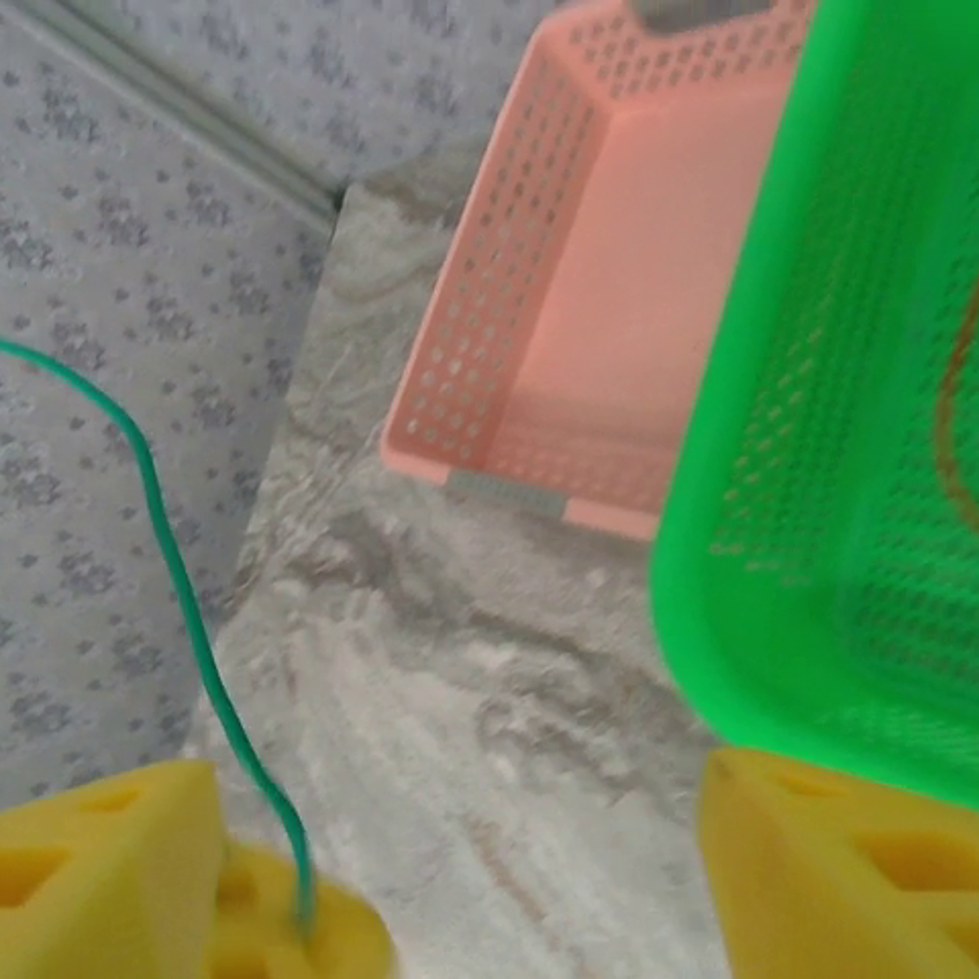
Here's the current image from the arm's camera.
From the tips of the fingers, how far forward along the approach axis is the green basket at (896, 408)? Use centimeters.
26.0 cm
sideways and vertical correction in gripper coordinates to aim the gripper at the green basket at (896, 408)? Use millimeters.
right 197 mm / down 44 mm
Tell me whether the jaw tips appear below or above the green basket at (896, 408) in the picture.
below
